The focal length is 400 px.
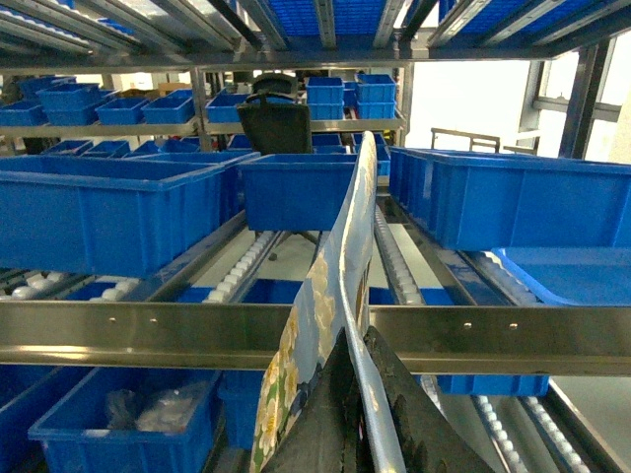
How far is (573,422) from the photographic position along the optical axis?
1.17m

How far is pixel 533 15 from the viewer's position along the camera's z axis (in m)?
1.04

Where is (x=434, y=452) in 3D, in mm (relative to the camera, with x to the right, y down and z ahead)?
(17, 33, 61)

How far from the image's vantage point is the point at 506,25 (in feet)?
3.70

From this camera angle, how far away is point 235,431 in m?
1.06

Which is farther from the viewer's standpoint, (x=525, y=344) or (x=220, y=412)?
(x=220, y=412)

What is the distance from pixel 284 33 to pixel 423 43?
0.45 metres

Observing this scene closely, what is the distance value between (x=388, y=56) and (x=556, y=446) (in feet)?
4.17

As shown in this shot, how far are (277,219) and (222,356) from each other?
0.51 meters

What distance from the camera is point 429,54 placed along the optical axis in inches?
50.51

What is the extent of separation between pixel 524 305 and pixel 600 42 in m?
1.18

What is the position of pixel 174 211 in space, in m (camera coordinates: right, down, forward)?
(-0.268, -0.056, 0.700)

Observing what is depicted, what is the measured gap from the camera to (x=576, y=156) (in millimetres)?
1392

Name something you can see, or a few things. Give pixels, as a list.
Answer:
- flower gift bag (335, 256)

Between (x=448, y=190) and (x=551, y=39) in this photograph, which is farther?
(x=551, y=39)

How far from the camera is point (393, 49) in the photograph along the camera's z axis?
4.144ft

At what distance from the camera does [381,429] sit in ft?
0.23

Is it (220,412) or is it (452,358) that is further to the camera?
(220,412)
